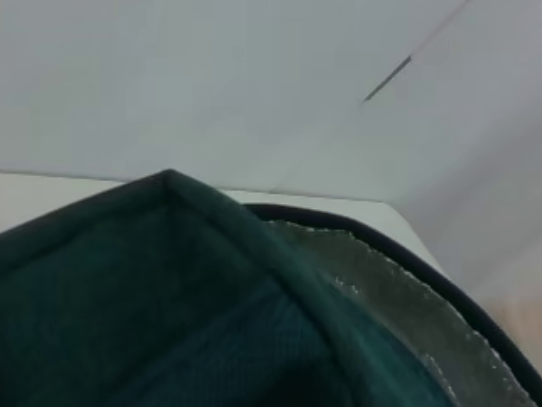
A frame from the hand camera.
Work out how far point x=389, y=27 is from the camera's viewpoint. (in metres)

0.665 metres or so.

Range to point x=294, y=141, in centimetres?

Depth: 72.9 centimetres.

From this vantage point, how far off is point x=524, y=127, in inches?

Looks like 38.7 inches.

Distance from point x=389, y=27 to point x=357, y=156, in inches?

That's roughly 6.7 inches.

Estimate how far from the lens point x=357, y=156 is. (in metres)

Roughly 0.817 metres from the viewpoint.

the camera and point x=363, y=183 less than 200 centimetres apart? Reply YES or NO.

YES.

